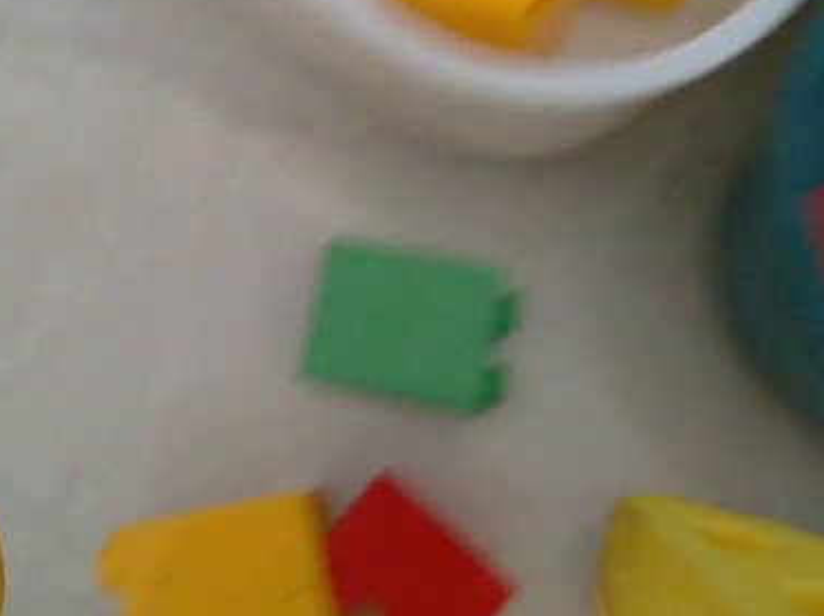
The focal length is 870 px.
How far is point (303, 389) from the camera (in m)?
0.20
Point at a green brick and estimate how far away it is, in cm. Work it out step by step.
Pixel: (407, 325)
Edge pixels: (312, 306), (498, 344)
Span in pixels = √((498 − 312)² + (344 − 306)²) = 190 px
Physical span ≈ 4.0 cm
Distance = focal length × physical span / span in pixels = 870 × 4.0 / 190 = 18.3 cm
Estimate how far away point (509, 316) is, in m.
0.18
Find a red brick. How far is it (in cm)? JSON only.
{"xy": [412, 568], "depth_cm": 15.6}
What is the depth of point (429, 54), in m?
0.14
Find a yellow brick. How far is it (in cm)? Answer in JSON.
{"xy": [219, 590], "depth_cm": 15.8}
